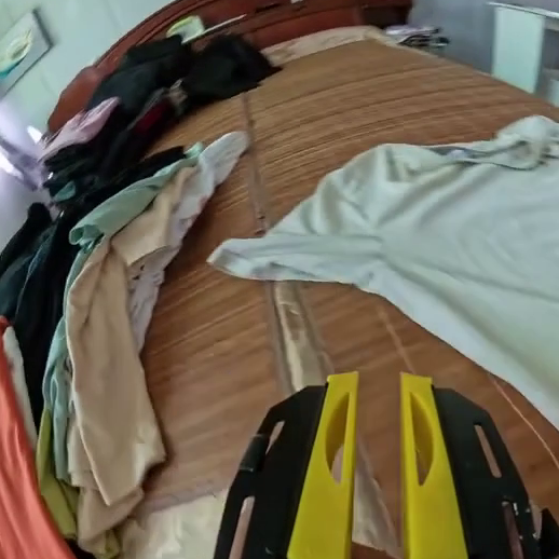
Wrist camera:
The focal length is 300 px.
From the camera, how far is the spot at pixel (474, 341)? Roughly is fine.
Answer:
approx. 248 millimetres
Looking at this photo, what's the depth of the spot at pixel (318, 420)? Roughly is fine.
Answer:
approx. 88 millimetres
The spot at pixel (239, 450) or the spot at pixel (335, 249), which one's closer?
Answer:
the spot at pixel (239, 450)
I want to know how far the spot at pixel (478, 271) is from the camera. Roughly is fine.
Answer:
approx. 302 millimetres
The spot at pixel (463, 330) further away than the spot at pixel (411, 294)? Answer yes or no.
Answer:
no
